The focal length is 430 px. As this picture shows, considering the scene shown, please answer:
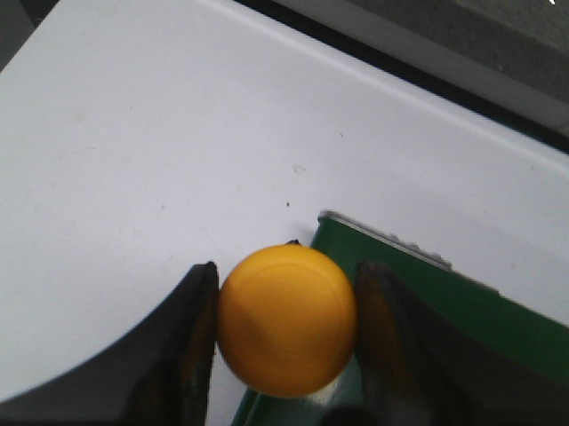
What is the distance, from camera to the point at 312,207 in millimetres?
323

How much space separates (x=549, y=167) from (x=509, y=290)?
0.114 metres

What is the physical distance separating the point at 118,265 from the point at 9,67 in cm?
17.2

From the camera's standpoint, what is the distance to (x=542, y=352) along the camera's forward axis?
9.68 inches

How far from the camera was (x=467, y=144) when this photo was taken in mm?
359

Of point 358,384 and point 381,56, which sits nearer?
point 358,384

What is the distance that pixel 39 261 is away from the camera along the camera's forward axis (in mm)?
287

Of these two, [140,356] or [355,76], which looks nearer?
[140,356]

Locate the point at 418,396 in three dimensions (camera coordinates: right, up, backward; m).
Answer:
(0.024, -0.037, -0.080)

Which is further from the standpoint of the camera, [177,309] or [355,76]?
[355,76]

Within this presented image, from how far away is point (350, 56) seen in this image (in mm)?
370

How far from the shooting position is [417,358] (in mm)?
80

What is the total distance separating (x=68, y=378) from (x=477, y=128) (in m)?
0.364

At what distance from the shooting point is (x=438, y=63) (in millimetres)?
348

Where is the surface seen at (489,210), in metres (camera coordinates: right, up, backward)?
(0.159, -0.014, -0.343)

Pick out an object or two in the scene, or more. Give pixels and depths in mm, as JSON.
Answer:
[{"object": "white table", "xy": [132, 134], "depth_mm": 321}]

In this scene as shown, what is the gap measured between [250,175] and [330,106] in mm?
89

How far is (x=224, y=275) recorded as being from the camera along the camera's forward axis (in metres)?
0.300
